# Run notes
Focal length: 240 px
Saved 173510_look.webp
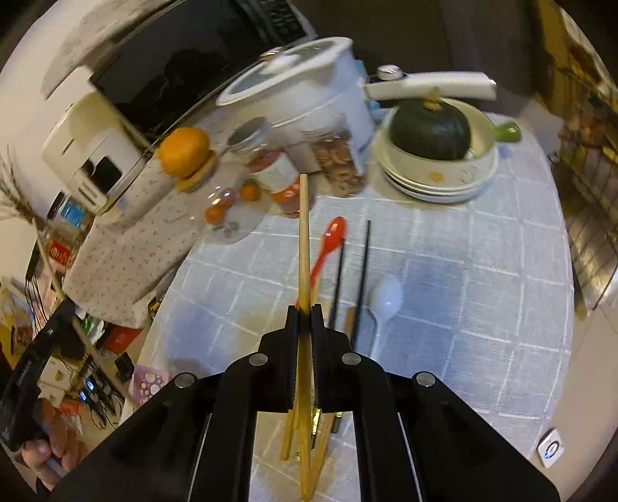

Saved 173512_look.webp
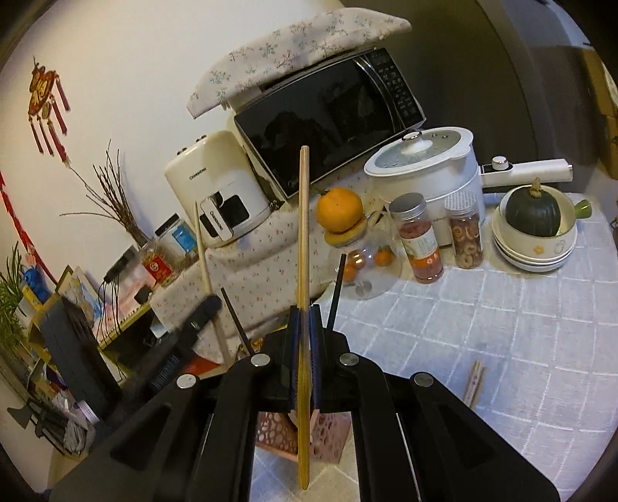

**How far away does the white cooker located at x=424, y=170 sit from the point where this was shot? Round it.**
12 in.

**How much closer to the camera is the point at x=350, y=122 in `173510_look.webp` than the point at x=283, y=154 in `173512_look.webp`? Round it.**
9 in.

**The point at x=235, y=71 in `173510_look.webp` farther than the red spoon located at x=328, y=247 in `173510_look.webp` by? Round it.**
3 in.

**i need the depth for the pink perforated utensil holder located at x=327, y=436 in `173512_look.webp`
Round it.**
8 in.

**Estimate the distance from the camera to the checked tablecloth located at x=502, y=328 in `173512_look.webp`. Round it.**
9 in.

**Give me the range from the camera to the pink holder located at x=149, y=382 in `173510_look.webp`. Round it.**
8 in.

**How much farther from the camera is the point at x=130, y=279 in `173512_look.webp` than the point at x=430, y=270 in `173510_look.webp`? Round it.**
26 in.

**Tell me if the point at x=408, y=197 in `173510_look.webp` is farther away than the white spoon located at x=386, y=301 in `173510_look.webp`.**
Yes.

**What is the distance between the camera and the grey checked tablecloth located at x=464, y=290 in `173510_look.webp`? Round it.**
8 in.

